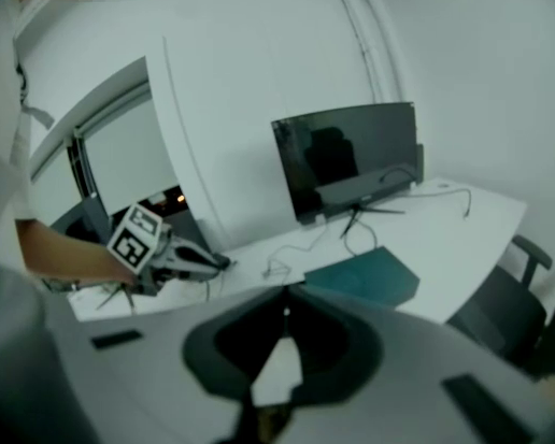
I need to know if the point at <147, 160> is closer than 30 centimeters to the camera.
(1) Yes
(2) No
(2)
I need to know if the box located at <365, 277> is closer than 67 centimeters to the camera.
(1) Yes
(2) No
(1)
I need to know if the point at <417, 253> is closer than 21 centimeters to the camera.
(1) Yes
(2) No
(2)
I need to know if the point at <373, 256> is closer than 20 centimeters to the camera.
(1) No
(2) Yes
(1)
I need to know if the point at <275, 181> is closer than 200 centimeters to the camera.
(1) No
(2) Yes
(2)
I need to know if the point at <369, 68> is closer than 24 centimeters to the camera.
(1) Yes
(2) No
(2)
